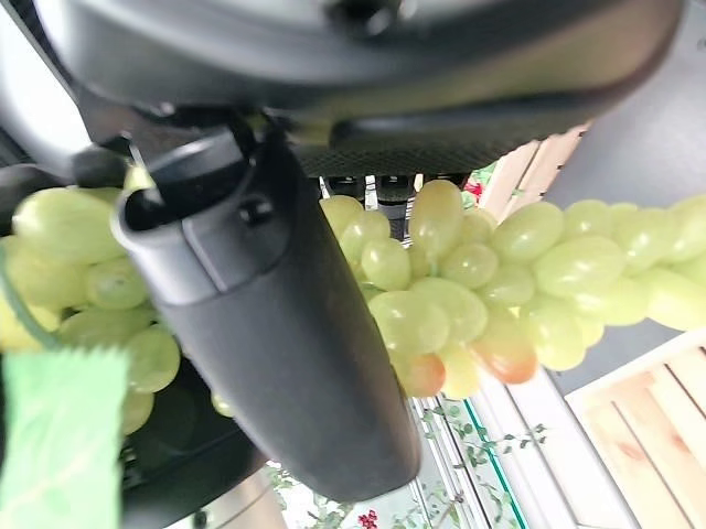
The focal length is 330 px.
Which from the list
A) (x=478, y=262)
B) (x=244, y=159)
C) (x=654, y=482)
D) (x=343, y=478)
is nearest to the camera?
(x=244, y=159)

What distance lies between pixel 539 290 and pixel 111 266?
0.13 meters

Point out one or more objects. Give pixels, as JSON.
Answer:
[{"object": "grapes", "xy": [464, 277]}]

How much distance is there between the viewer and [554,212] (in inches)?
4.15

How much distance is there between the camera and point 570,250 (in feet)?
0.33

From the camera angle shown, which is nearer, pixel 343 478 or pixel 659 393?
pixel 343 478

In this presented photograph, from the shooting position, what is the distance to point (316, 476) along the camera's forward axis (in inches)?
2.76

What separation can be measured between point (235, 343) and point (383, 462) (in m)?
0.04

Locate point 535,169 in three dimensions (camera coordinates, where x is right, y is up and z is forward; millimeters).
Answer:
(303, 173, 541)

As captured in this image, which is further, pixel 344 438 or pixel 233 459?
pixel 233 459

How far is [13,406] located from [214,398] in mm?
61

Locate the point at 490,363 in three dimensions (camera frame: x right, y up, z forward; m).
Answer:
(0.044, -0.028, 0.104)

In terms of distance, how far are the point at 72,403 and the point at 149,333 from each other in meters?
0.03

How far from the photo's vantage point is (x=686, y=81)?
0.36 metres

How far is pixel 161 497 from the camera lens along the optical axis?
12.1cm

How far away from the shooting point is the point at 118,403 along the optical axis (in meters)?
0.09

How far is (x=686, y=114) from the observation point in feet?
1.22

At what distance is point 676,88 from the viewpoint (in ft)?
1.22
